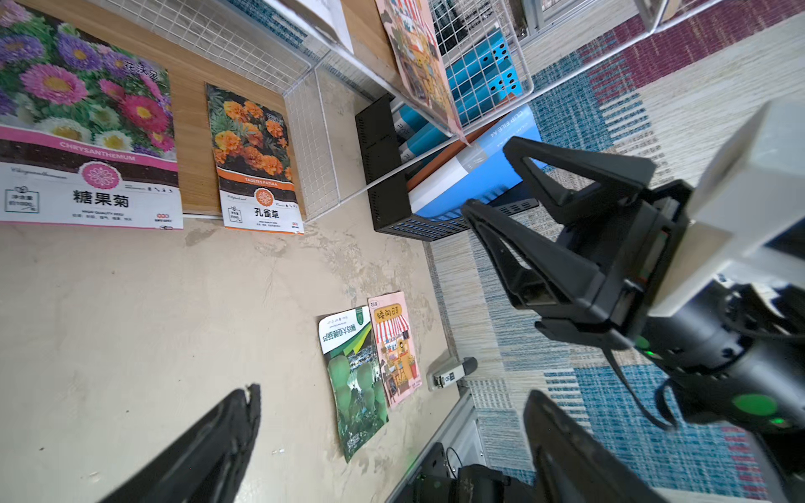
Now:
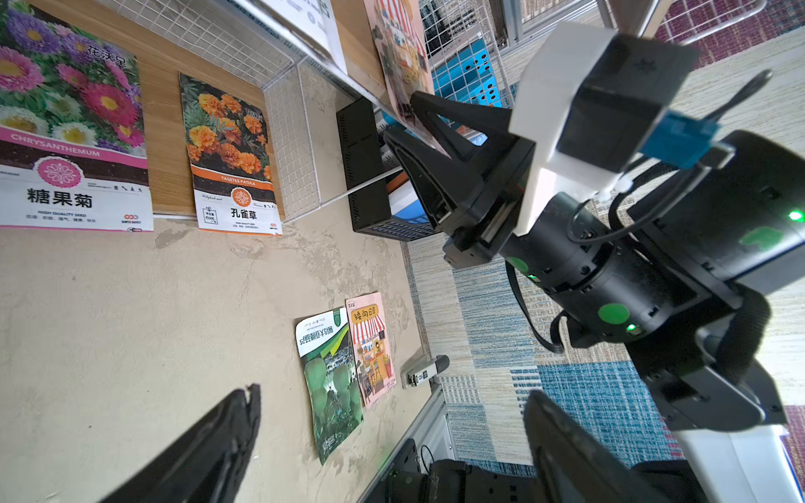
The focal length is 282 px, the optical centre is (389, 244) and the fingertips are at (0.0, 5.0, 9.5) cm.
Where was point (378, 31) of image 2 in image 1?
[387, 16]
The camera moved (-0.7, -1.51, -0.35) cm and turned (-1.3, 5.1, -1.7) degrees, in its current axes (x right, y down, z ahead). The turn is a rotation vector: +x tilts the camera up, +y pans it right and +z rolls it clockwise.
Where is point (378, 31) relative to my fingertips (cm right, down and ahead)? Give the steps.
In image 1: (387, 16)
Lens distortion: small
With the camera's turn undone = (387, 16) rotated by (1.3, -5.1, 1.7) degrees = (369, 4)
Parallax in y = 4 - 31 = -27 px
Pixels from centre = 4 - 244 = -240 px
Depth = (focal length * move down - pixels from centre * move ahead) / parallax = (282 * (-1.51) - (-240) * (-0.35)) / (-27) = (-425.82 - 84) / (-27) = -509.82 / (-27) = 18.9 cm
Right of the camera: about -0.7 cm
Down from the camera: about -13.4 cm
Offset = (right, down, depth) - fingertips = (-0.7, -13.4, 18.9) - (0.0, 5.0, 9.5) = (-0.7, -18.4, 9.4) cm
Would the fingertips close on that exact spot? no
